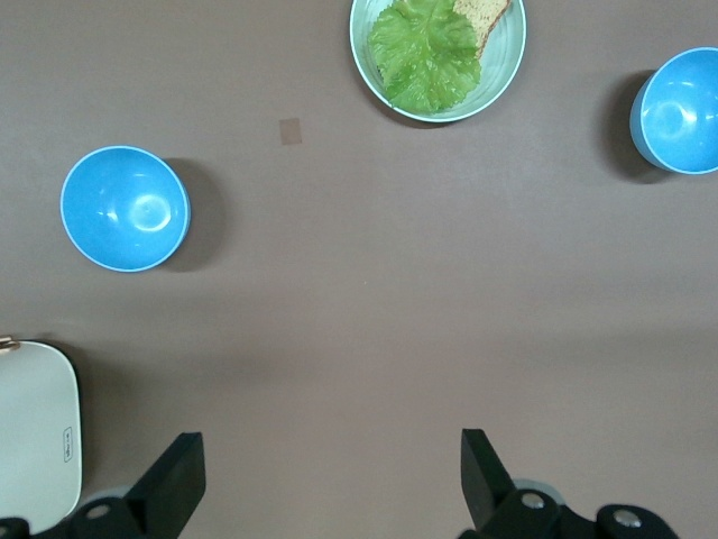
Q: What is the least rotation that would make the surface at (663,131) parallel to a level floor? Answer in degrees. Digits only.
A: 5
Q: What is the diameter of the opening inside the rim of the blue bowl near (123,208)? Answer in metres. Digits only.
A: 0.124
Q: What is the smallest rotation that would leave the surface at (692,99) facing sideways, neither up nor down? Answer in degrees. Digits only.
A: 71
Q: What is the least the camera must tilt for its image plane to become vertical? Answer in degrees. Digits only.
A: 83
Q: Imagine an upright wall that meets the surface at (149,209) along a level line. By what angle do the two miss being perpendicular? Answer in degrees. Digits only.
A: 4
